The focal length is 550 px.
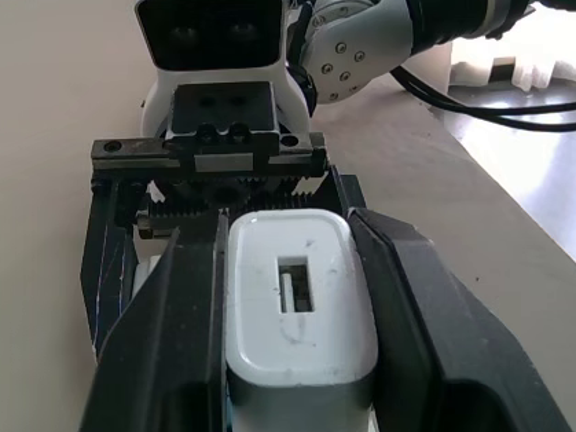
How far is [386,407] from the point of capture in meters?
0.076

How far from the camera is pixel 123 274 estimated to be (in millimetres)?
155

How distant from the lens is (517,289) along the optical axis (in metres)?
0.212

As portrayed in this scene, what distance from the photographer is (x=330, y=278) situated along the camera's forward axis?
0.279ft

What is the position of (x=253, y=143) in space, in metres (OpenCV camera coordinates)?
(-0.011, -0.023, 0.173)

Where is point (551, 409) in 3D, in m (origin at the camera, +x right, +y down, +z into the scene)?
(0.030, 0.022, 0.065)

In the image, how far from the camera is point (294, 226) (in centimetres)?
9.4

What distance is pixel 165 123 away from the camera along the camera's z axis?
0.656ft

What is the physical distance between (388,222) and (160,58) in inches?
4.12

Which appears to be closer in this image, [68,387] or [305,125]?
[68,387]

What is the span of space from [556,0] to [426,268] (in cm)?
25.6

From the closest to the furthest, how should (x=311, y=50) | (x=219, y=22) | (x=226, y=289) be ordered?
(x=226, y=289) → (x=219, y=22) → (x=311, y=50)

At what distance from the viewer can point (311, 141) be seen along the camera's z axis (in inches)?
7.28

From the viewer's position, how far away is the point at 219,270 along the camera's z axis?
8.0 centimetres

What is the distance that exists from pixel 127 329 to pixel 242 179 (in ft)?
0.389

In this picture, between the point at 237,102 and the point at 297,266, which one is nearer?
the point at 297,266

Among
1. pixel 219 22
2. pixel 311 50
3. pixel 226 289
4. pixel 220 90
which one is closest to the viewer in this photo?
pixel 226 289

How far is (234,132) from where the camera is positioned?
6.85 inches

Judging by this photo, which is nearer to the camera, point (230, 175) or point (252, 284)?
point (252, 284)

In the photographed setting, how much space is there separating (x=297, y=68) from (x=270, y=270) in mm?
190

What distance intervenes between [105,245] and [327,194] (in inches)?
2.92

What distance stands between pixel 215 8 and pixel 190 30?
0.042ft

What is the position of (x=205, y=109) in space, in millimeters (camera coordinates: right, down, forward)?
(-28, -36, 179)
